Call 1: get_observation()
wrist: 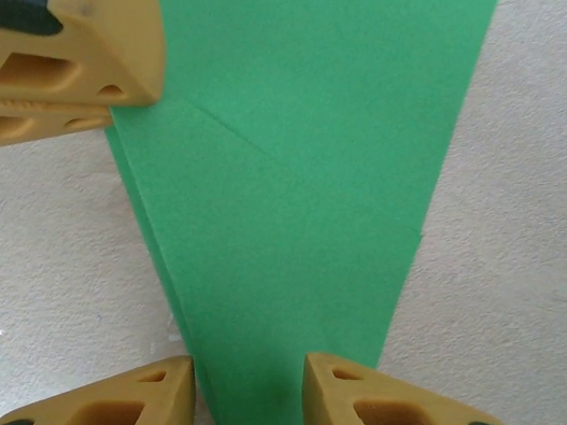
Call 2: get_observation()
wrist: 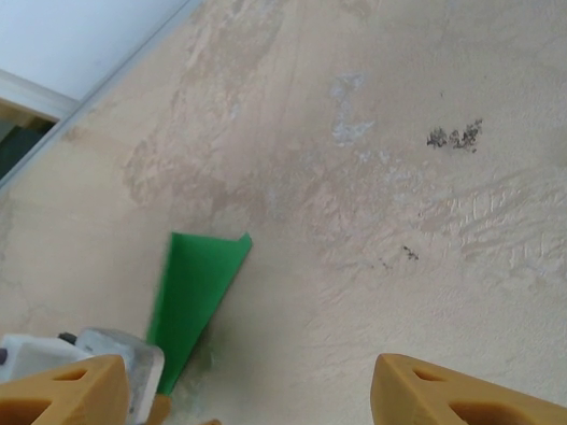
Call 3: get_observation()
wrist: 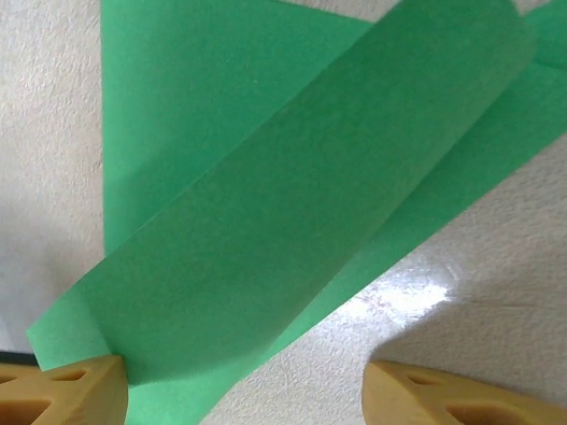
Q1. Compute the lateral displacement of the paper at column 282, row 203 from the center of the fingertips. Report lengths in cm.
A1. 0.5cm to the right

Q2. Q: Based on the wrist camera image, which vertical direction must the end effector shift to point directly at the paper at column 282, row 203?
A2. up

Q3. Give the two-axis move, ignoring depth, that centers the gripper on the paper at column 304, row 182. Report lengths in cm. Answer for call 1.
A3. 1.4cm to the right, 3.0cm up

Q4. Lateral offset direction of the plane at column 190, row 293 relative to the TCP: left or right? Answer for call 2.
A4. left

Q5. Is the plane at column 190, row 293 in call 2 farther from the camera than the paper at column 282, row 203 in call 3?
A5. yes

